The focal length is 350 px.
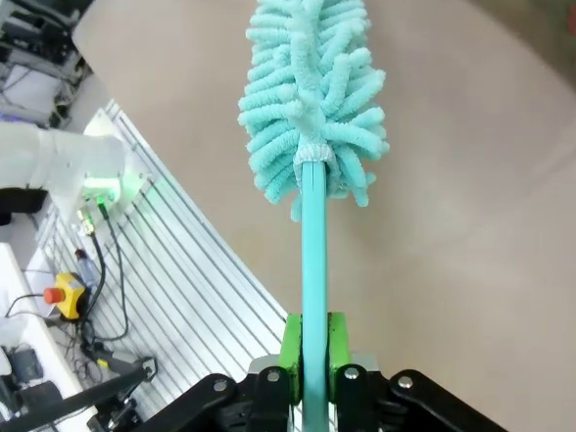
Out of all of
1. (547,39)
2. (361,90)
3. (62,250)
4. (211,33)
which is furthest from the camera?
(62,250)

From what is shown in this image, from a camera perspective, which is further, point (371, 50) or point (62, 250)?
point (62, 250)

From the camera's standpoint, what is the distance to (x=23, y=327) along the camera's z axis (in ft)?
2.10

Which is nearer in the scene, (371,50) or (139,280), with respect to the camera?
(371,50)

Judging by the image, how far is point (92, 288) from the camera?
2.230 ft

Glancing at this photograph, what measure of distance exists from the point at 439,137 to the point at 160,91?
1.221 feet

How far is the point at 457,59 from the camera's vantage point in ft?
1.07

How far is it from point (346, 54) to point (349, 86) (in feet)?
0.05

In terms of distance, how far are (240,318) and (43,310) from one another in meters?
0.51

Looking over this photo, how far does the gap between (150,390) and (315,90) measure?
705 mm

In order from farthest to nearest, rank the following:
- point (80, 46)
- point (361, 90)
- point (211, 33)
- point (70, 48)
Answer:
1. point (70, 48)
2. point (80, 46)
3. point (211, 33)
4. point (361, 90)

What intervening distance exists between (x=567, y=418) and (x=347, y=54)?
437mm

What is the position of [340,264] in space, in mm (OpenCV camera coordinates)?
(55, 50, 366)

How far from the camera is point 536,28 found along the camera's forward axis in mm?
291

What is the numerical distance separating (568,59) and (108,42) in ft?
2.24

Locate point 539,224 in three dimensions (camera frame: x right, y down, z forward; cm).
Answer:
(25.4, 0.6, 29.4)

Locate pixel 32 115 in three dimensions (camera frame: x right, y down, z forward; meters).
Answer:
(-1.596, -0.647, 1.741)

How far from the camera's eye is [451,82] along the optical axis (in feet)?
1.08

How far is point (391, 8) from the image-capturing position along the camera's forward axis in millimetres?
352

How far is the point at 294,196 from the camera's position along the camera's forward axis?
38.6cm

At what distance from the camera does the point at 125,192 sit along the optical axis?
642mm

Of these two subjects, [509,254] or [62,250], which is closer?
[509,254]

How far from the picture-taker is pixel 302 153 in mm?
136
